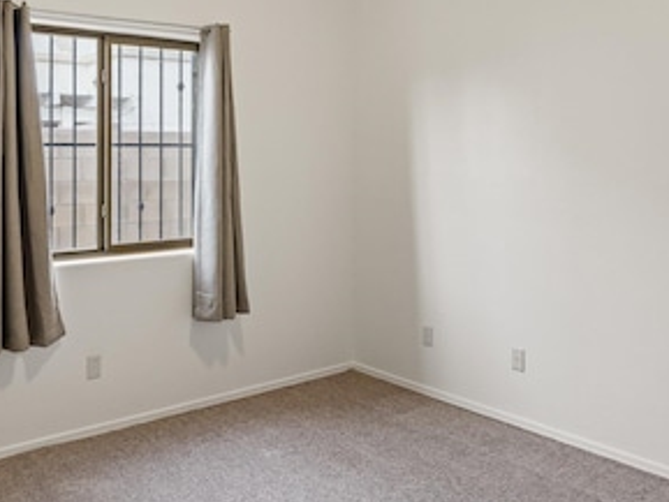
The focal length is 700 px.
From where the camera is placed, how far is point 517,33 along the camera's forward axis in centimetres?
354

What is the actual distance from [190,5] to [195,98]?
0.52 meters

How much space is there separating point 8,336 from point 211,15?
77.7 inches

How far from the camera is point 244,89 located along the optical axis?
156 inches

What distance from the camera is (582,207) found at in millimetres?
3368

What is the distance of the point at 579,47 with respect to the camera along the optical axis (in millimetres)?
3293

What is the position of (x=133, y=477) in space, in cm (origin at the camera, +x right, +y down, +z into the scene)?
(-88, 96, 313)

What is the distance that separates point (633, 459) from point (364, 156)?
7.28 ft

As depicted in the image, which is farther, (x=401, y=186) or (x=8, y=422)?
(x=401, y=186)

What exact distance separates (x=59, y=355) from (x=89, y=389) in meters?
0.25

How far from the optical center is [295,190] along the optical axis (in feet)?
14.0

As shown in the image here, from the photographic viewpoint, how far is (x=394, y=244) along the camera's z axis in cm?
434

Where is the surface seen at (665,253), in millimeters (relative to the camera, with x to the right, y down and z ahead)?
(1422, -8, 3113)

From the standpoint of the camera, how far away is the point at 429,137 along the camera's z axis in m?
4.04

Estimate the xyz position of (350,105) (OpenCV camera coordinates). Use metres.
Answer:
(0.10, -0.97, 4.50)

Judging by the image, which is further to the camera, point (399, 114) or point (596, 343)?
point (399, 114)

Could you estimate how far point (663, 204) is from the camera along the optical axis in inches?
122

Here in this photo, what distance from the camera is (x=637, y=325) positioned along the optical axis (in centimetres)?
324

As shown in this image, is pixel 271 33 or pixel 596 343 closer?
pixel 596 343

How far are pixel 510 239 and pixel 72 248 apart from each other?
2.25 m

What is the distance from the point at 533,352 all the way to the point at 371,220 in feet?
4.32
